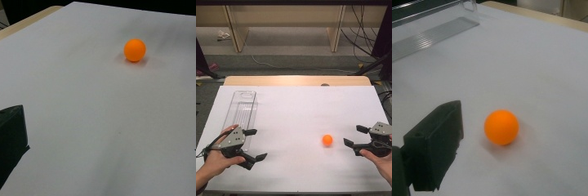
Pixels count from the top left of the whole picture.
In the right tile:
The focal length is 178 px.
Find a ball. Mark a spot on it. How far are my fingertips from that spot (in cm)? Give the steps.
Where the fingertips would meet: at (527, 108), depth ≈ 11.2 cm
Ball: at (501, 127), depth ≈ 19.1 cm
Forward = object depth − fingertip depth = 19.1 − 11.2 = 7.9 cm
Right of the fingertips ≈ -2.1 cm
Down from the fingertips ≈ 2.5 cm
Total distance = √(forward² + right² + down²) = √(7.9² + (-2.1)² + 2.5²) = 8.5 cm
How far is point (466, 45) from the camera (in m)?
0.406
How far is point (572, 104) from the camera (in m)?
0.254
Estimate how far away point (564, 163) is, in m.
0.191
